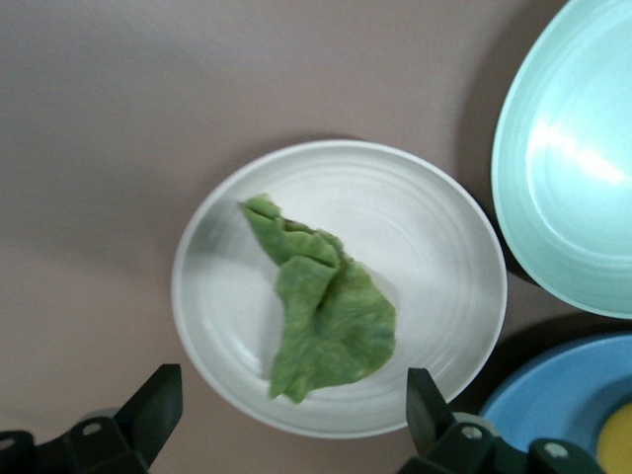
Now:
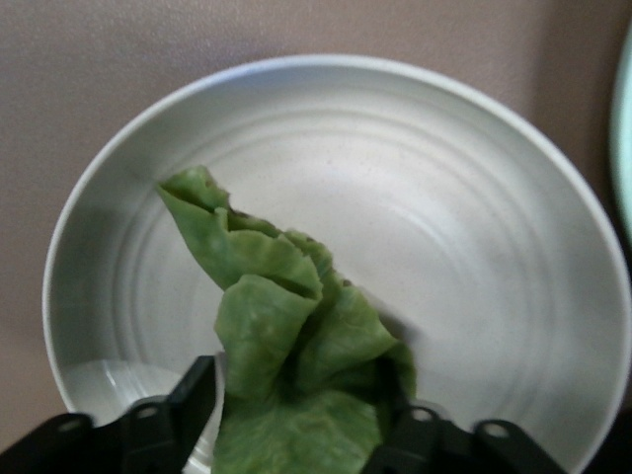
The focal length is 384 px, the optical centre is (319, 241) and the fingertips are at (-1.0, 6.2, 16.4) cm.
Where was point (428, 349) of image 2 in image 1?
[401, 298]
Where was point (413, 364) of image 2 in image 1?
[393, 308]
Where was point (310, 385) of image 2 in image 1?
[330, 321]
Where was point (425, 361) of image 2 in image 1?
[399, 306]
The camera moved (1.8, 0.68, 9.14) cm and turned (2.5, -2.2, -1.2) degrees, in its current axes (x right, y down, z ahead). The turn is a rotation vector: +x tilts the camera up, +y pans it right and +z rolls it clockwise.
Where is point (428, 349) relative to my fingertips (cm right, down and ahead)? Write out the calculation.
In image 1: (401, 298)
Lens distortion: small
Corrected for the turn = (401, 298) rotated by (-2.5, 2.2, 1.2) degrees = (416, 318)
Shift in y = 318 − 349 = -31 px
Pixels from centre = 318 − 241 = 77 px
Depth = (focal length × move down − pixels from centre × move ahead) / shift = (384 × 0.68 − 77 × 9.14) / (-31) = (261.12 − 703.78) / (-31) = -442.66 / (-31) = 14.3 cm
Right of the camera = (x − centre x) × depth / focal length = (428 − 319) × 14.3 / 384 = 4.1 cm
Down from the camera = (y − centre y) × depth / focal length = (349 − 241) × 14.3 / 384 = 4.0 cm
Offset = (right, down, depth) − fingertips = (4.1, 4.0, 14.3) − (-1.0, 6.2, 16.4) = (5.1, -2.2, -2.1) cm
Is that point where the fingertips would close? no
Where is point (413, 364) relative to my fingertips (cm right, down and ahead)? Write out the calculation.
In image 1: (393, 308)
Lens distortion: small
Corrected for the turn = (393, 308) rotated by (-2.5, 2.2, 1.2) degrees = (408, 328)
Shift in y = 328 − 364 = -36 px
Pixels from centre = 328 − 241 = 87 px
Depth = (focal length × move down − pixels from centre × move ahead) / shift = (384 × 0.68 − 87 × 9.14) / (-36) = (261.12 − 795.18) / (-36) = -534.06 / (-36) = 14.8 cm
Right of the camera = (x − centre x) × depth / focal length = (413 − 319) × 14.8 / 384 = 3.6 cm
Down from the camera = (y − centre y) × depth / focal length = (364 − 241) × 14.8 / 384 = 4.7 cm
Offset = (right, down, depth) − fingertips = (3.6, 4.7, 14.8) − (-1.0, 6.2, 16.4) = (4.6, -1.5, -1.6) cm
Is that point where the fingertips would close? maybe
